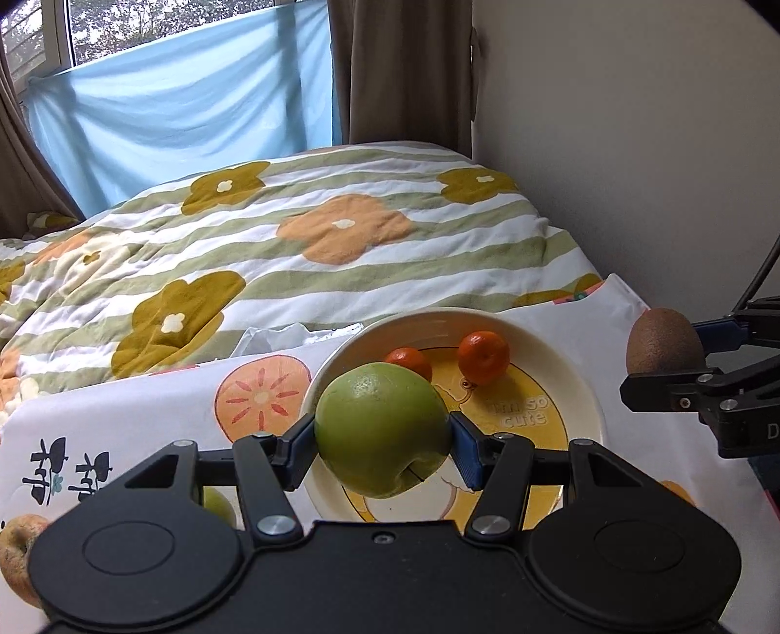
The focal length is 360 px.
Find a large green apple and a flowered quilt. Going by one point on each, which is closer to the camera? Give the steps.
Large green apple: at (383, 432), depth ≈ 11.7 cm
Flowered quilt: at (334, 236), depth ≈ 74.4 cm
Depths: 11.7 < 74.4
Closer to the camera: large green apple
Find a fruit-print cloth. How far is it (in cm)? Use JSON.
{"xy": [109, 425], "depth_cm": 24.7}
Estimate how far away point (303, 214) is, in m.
0.81
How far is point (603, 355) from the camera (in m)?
0.29
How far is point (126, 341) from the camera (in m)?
0.58
